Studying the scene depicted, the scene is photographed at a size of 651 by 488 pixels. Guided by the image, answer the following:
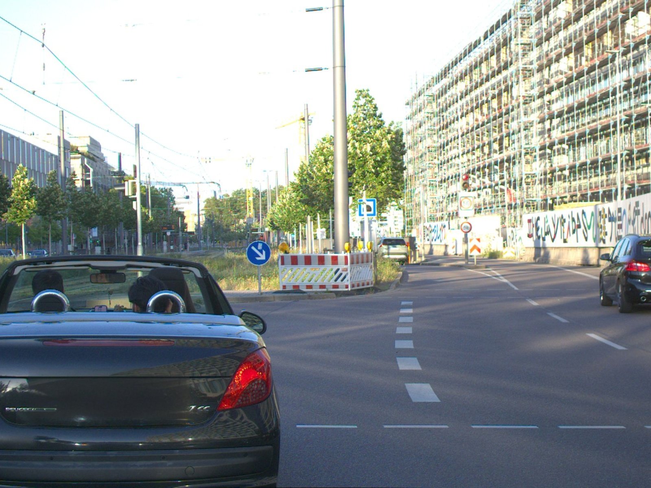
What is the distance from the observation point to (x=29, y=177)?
234ft

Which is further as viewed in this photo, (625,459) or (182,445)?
(625,459)

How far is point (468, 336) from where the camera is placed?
71.0 feet

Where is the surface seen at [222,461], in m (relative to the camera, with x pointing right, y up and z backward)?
(-0.46, -0.96, -6.16)

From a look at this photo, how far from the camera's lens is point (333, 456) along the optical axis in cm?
974

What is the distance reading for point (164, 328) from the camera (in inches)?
266

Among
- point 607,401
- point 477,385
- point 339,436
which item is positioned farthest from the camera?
point 477,385

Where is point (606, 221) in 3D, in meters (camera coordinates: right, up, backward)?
(13.76, 1.12, -68.55)

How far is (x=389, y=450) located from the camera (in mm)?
9994

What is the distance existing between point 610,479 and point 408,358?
28.9 ft

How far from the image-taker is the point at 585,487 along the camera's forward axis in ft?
28.4

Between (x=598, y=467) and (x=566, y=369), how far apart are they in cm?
702

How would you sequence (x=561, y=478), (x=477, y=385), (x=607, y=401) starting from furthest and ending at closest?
(x=477, y=385)
(x=607, y=401)
(x=561, y=478)

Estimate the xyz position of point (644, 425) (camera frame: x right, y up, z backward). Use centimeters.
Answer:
(262, -149, -1151)

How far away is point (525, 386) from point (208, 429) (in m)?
8.66

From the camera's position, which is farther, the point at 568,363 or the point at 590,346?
the point at 590,346

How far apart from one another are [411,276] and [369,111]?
6740 mm

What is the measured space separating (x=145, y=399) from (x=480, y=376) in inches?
380

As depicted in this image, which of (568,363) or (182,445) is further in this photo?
(568,363)

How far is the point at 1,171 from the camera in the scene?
61.3 m

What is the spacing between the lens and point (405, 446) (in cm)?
1031

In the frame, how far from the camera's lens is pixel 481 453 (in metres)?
9.78

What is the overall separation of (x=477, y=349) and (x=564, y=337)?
2725 mm
